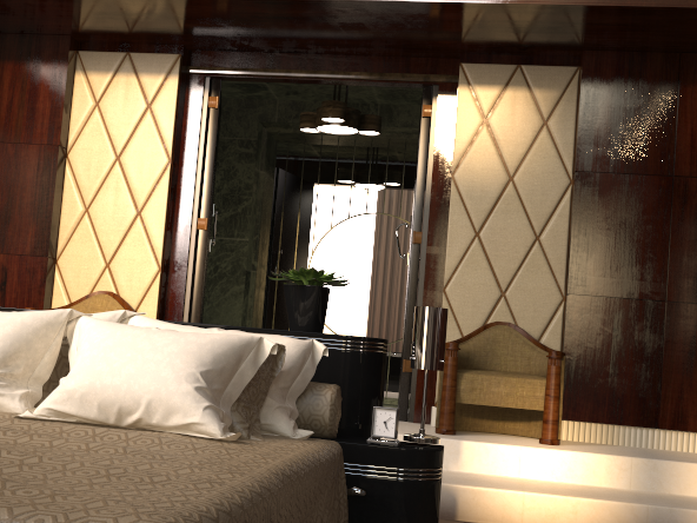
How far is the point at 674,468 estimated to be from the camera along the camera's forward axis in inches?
174

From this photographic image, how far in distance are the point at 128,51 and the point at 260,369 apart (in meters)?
3.47

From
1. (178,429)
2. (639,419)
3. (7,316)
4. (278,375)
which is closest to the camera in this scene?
(178,429)

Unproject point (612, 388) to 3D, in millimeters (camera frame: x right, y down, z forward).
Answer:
(1267, 609, 5111)

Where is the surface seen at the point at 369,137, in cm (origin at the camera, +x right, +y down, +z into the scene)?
(14, -86, 725)

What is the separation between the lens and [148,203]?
557 centimetres

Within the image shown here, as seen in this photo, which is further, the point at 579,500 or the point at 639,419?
the point at 639,419

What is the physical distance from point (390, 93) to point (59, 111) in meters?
2.22

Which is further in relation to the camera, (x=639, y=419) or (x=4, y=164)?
(x=4, y=164)

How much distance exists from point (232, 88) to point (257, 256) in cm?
116

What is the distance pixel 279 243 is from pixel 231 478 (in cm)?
569

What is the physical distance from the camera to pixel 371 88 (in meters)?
6.72

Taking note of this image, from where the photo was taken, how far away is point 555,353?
187 inches

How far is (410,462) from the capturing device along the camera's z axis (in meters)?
2.84

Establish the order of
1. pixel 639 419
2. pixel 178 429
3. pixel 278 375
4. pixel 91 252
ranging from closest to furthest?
pixel 178 429 < pixel 278 375 < pixel 639 419 < pixel 91 252

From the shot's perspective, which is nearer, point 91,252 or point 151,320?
point 151,320

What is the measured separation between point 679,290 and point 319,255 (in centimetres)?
289

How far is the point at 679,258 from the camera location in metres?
5.14

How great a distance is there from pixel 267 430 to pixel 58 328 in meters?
0.60

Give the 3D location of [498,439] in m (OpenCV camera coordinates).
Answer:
(0.67, 0.80, 4.74)

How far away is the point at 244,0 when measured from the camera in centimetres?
487

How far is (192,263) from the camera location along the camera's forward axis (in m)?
5.67

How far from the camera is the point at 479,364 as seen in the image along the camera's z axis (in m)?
5.12
